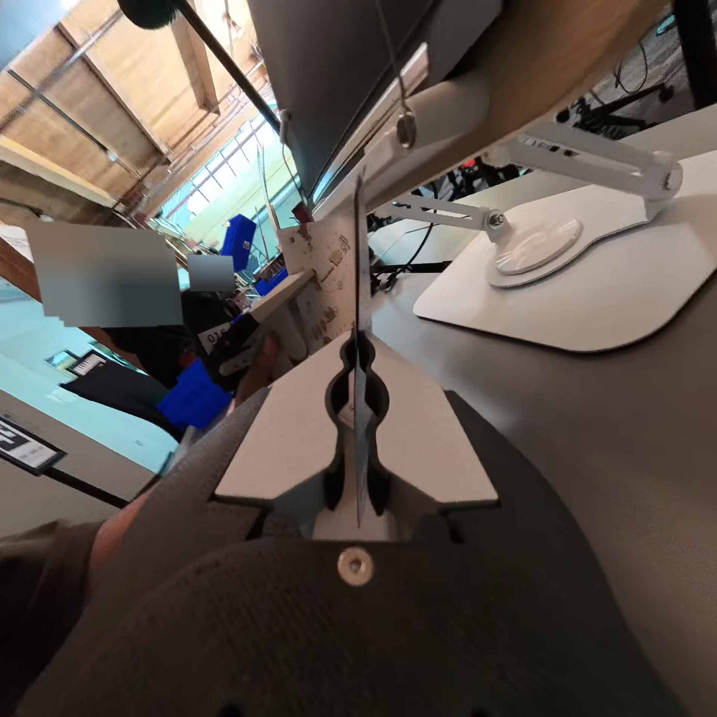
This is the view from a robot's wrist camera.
**Question:** Which is farther out, the surface at (x=387, y=322) or the surface at (x=524, y=452)?
**Answer:** The surface at (x=387, y=322)

**Question:** Assess if the surface at (x=304, y=345) is at a larger distance from the camera than the surface at (x=126, y=59).
**Answer:** No

**Question:** Work out how far the surface at (x=113, y=50) is from the camera's viewpoint.
**Answer:** Roughly 3.191 metres

**Question:** Can you tell how much farther the camera is from the surface at (x=62, y=111) than from the surface at (x=637, y=347)?
**Answer:** Roughly 3.142 metres

